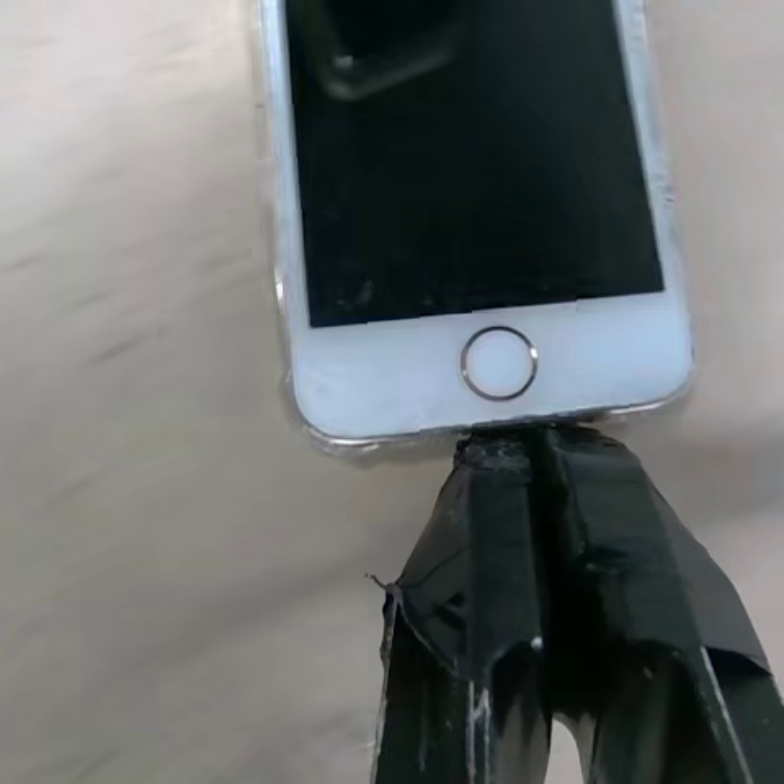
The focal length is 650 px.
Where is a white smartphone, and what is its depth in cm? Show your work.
Position in the image: (477, 252)
Edges: (274, 226), (667, 177)
Apparent span = sqrt((667 - 274)^2 + (226 - 177)^2) = 396 px
Actual span: about 5.9 cm
Distance from the camera = focal length * actual span / apparent span = 650 * 5.9 / 396 = 9.7 cm
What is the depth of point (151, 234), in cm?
9.9
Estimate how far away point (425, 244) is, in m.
0.092
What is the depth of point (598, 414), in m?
0.093
